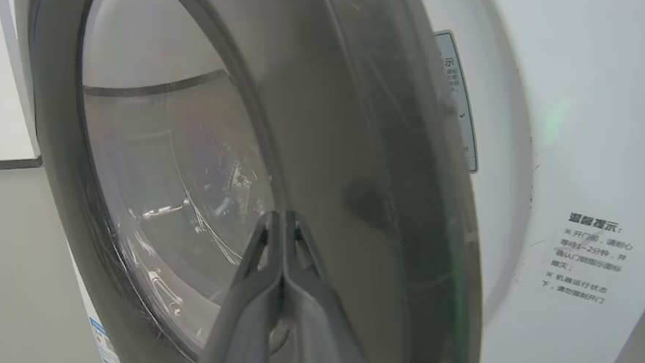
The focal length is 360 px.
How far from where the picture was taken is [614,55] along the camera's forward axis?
0.543 feet

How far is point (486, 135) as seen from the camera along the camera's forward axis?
0.215 metres

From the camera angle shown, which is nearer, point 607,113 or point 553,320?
point 607,113

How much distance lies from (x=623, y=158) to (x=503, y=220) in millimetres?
66

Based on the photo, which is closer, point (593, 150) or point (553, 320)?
point (593, 150)

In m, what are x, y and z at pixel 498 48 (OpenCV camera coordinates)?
(0.089, -0.068, 0.193)

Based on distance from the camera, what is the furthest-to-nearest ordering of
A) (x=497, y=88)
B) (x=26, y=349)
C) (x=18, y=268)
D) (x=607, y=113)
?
(x=18, y=268)
(x=26, y=349)
(x=497, y=88)
(x=607, y=113)

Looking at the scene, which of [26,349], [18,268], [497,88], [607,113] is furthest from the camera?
[18,268]

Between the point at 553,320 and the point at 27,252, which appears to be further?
the point at 27,252

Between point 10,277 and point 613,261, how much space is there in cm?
107.5

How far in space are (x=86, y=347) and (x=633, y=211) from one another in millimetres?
802

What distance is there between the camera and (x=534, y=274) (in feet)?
0.701

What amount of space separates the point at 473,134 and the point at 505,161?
0.023 meters

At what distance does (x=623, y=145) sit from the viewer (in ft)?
0.577

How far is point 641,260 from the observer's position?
189 mm

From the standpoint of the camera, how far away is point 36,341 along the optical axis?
2.050 feet

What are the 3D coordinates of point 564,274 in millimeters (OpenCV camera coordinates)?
(124, 48, 206)

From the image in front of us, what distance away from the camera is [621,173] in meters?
0.180

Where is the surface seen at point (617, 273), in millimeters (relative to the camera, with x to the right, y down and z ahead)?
(143, 45, 195)

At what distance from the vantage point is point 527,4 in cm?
17.2

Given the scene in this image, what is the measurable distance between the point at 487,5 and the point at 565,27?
0.036m

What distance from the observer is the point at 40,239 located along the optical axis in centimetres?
89.7

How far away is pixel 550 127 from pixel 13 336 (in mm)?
904
